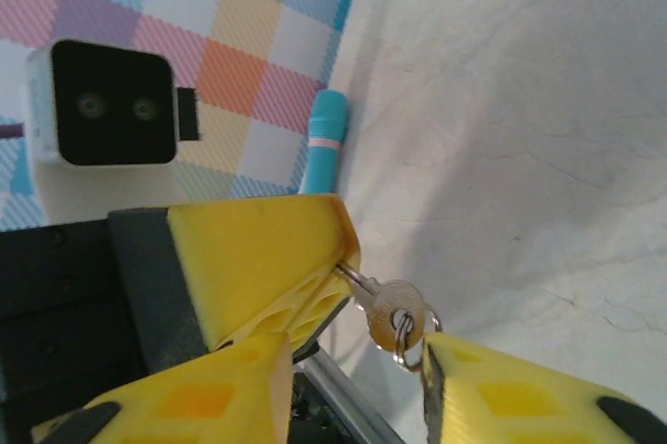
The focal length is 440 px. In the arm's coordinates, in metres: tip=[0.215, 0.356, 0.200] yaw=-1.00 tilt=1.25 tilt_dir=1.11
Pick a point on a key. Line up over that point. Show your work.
Key: at (389, 314)
Going straight down, the gripper lands at: (373, 356)
Gap right in the image ≈ 0.008 m
Gap up in the image ≈ 0.008 m
Image right, in the arm's axes = (cos(yaw), sin(yaw)) = (cos(-1.00), sin(-1.00)) = (0.540, -0.841)
Image up, in the arm's axes = (-sin(yaw), cos(yaw)) = (0.841, 0.540)
Move = gap right · image right + gap up · image up = 0.008 · (0.540, -0.841) + 0.008 · (0.841, 0.540) = (0.011, -0.002) m
Goal = tip + move = (0.215, 0.356) + (0.011, -0.002) = (0.226, 0.354) m
Length of the move = √(0.011² + (-0.002)²) = 0.011 m
Lined up before moving (within 0.02 m)? 0.011 < 0.02, so yes
